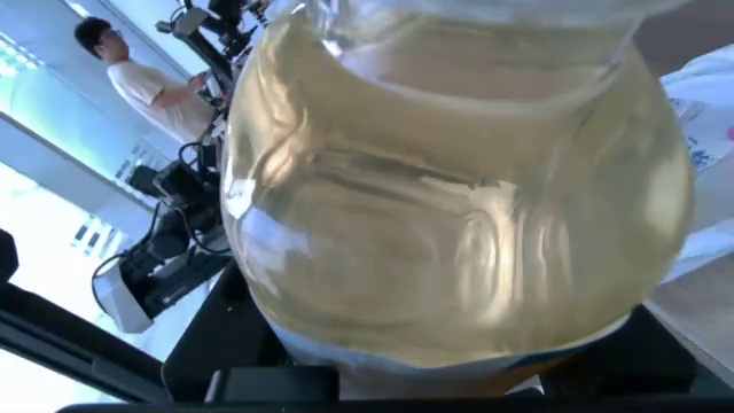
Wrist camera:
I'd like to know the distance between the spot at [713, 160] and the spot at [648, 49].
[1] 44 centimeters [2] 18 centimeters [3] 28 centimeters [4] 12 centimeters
[3]
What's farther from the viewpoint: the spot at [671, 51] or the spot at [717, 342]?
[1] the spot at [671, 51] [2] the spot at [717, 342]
[1]
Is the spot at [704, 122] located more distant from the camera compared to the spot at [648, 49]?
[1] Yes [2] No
[2]
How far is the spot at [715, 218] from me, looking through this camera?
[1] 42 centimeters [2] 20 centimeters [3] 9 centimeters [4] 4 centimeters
[1]
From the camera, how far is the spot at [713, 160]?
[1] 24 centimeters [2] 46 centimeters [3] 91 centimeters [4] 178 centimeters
[2]
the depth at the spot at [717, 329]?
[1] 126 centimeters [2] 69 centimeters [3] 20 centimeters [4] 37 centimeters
[4]
